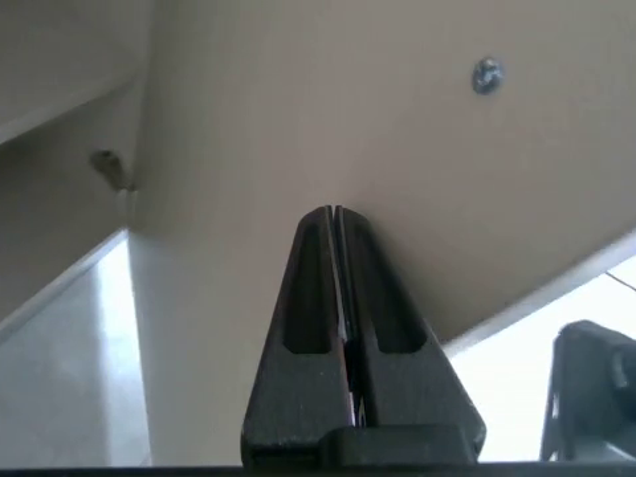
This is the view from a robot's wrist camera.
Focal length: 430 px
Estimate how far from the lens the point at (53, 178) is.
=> The point at (53, 178) appears at a camera distance of 572 mm.
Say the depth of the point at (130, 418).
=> The point at (130, 418) appears at a camera distance of 601 mm.
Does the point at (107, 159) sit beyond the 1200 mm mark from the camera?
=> No
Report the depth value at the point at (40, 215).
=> The camera is separated from the point at (40, 215) by 553 mm.
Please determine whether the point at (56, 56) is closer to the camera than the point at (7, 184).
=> Yes
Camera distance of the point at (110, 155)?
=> The distance between the lens and the point at (110, 155) is 530 mm.
